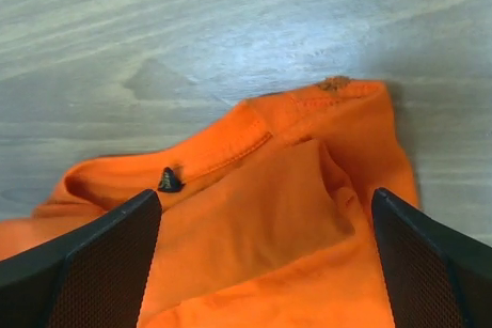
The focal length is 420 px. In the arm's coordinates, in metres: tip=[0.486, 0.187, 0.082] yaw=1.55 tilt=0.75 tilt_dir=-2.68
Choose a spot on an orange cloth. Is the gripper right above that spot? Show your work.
Orange cloth: at (267, 305)
Going straight down, the gripper lands at: (299, 170)
Offset right in the picture ≈ -0.020 m
Offset up in the picture ≈ -0.074 m
Picture right, in the arm's axes = (cos(yaw), sin(yaw)) = (cos(1.55), sin(1.55)) = (0.021, 1.000)
Picture up, in the arm's axes = (-sin(yaw), cos(yaw)) = (-1.000, 0.021)
Move = offset right × picture right + offset up × picture up = -0.020 × (0.021, 1.000) + (-0.074) × (-1.000, 0.021) = (0.074, -0.022) m
Goal = tip + move = (0.486, 0.187) + (0.074, -0.022) = (0.560, 0.165) m
Distance to move = √(0.074² + (-0.022)²) = 0.077 m
Lined up (within 0.02 m)? 0.077 ≥ 0.02, so no
